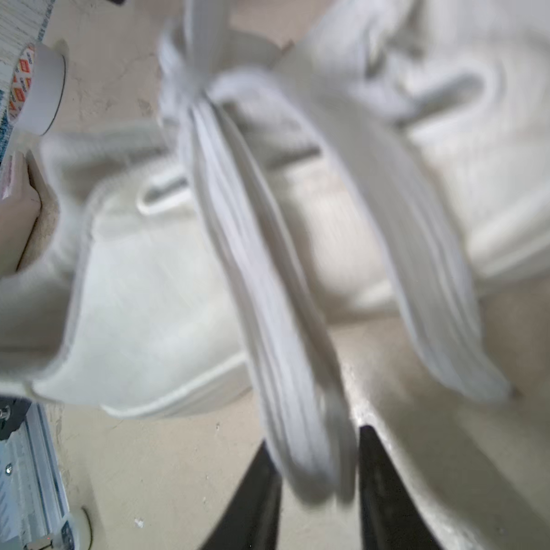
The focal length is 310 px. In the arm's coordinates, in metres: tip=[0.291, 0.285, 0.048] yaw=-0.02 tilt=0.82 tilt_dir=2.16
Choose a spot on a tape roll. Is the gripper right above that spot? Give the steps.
Tape roll: pixel (39, 67)
Where the gripper would land: (360, 421)
Gap right in the picture ≈ -0.342 m
Gap up in the picture ≈ 0.286 m
Picture right, in the arm's axes = (cos(yaw), sin(yaw)) = (cos(-0.02), sin(-0.02)) = (1.000, -0.020)
Picture up, in the arm's axes = (-sin(yaw), cos(yaw)) = (0.020, 1.000)
Move = gap right × picture right + gap up × picture up = -0.342 × (1.000, -0.020) + 0.286 × (0.020, 1.000) = (-0.336, 0.293) m
Target = tip + move = (0.291, 0.285) + (-0.336, 0.293) = (-0.045, 0.578) m
Distance to move = √((-0.336)² + 0.293²) = 0.446 m
Lined up (within 0.02 m)? 0.446 ≥ 0.02, so no
